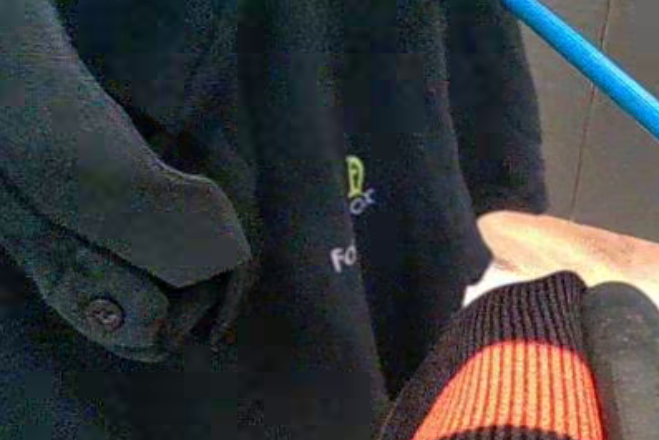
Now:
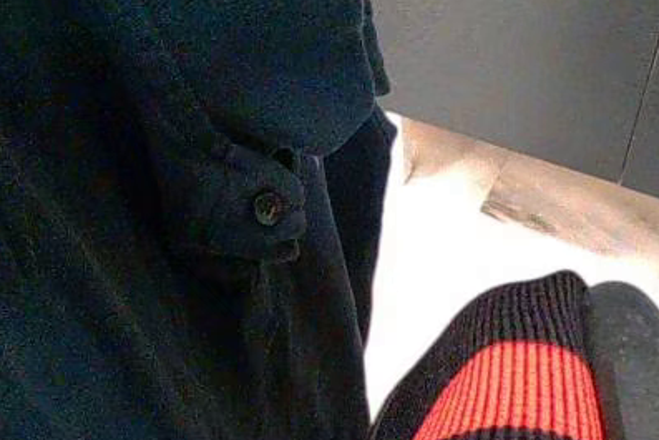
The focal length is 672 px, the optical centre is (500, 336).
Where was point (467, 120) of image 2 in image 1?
hidden
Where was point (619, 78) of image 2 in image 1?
[562, 122]
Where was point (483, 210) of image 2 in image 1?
hidden
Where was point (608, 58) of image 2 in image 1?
[549, 104]
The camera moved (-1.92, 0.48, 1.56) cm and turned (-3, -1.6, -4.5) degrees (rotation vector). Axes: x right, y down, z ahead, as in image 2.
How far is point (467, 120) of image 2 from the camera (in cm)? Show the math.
In image 1: hidden, so can't triangulate
Estimated depth ≈ 83.9 cm
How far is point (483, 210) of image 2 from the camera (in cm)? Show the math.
In image 1: hidden, so can't triangulate
Estimated depth ≈ 109.1 cm
